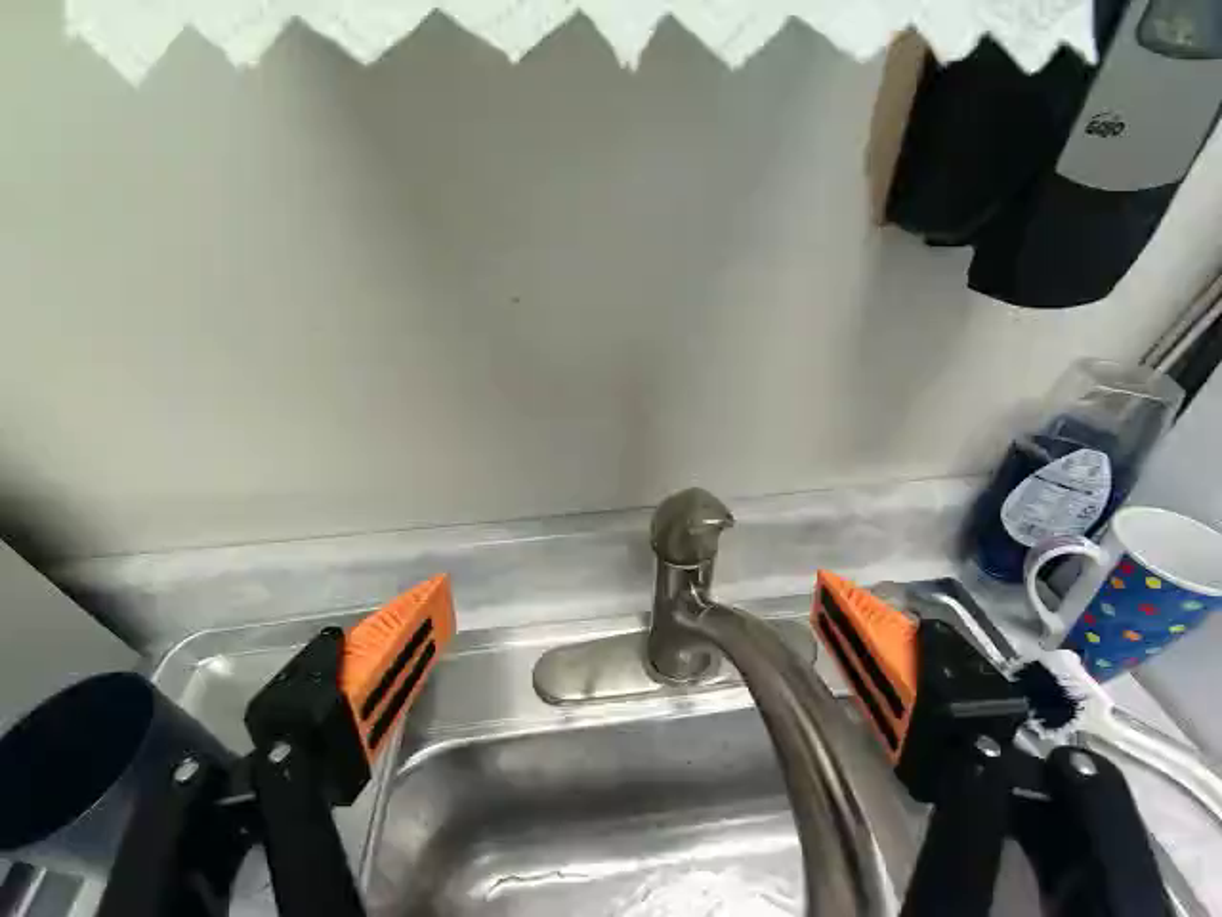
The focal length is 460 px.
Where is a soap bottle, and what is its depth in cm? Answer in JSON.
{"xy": [1072, 467], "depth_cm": 36.0}
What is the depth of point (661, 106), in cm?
25.2
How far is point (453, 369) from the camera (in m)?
0.34
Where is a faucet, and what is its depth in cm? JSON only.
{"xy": [694, 629], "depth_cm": 29.8}
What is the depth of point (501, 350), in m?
0.33
